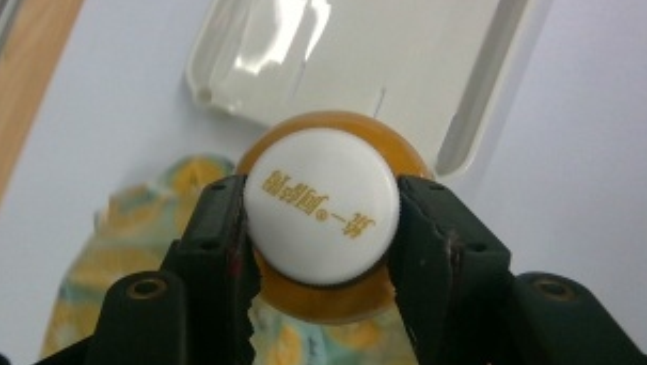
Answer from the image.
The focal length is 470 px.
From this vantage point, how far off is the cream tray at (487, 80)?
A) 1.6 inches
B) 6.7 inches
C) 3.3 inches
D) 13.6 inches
D) 13.6 inches
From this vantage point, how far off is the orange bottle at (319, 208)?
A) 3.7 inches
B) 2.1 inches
A) 3.7 inches
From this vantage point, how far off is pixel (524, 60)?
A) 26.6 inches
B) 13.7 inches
B) 13.7 inches
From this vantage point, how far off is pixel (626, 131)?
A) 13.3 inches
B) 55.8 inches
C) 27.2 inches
A) 13.3 inches
